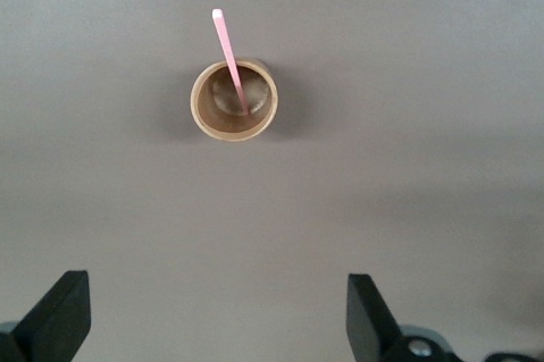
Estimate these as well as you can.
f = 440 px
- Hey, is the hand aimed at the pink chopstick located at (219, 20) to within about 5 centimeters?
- no
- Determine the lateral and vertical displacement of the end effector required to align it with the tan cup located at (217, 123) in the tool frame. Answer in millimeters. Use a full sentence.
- The in-plane displacement from the gripper axis to the tan cup located at (217, 123) amounts to 21 millimeters to the left and 27 millimeters up.
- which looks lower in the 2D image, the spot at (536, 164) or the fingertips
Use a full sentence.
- The fingertips are lower in the 2D image.
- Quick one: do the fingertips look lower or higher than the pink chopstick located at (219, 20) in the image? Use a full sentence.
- In the image, the fingertips appear lower than the pink chopstick located at (219, 20).
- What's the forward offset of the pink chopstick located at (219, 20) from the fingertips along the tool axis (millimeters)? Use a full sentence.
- The approach-axis offset between the TCP and the pink chopstick located at (219, 20) is 186 millimeters.
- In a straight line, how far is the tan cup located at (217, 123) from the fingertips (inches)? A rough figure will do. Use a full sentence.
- The Euclidean distance from the gripper fingertips to the tan cup located at (217, 123) is 12 inches.
